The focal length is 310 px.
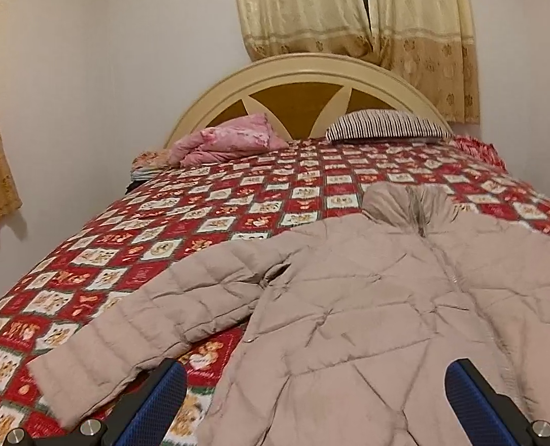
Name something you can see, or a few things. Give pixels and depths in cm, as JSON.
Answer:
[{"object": "striped pillow", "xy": [387, 123], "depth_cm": 143.3}, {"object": "beige quilted jacket", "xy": [387, 341], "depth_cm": 23.9}, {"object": "cream headboard", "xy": [301, 88], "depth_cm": 175.1}, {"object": "red checked bedspread", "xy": [118, 255], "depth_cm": 65.6}]

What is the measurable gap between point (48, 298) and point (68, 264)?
0.512ft

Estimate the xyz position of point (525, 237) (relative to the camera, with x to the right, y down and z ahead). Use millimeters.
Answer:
(413, 9, 395)

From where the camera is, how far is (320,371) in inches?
8.81

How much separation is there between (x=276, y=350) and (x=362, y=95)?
5.813 feet

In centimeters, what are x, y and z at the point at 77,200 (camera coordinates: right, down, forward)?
(-131.3, -19.7, 177.0)

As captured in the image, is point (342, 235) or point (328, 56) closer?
point (342, 235)

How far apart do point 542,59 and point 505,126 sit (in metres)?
0.592

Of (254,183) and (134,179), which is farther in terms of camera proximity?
(134,179)

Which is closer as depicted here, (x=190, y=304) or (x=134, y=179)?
(x=190, y=304)

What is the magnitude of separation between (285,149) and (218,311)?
1.284m

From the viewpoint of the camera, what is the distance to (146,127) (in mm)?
1997

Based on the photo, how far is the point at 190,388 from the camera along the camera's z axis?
284mm

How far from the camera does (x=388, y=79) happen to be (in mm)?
1644

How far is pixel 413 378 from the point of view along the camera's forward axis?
7.85 inches

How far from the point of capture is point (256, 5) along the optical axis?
160.8 cm

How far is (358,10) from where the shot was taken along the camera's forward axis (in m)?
1.526

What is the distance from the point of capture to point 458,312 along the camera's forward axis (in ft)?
0.855
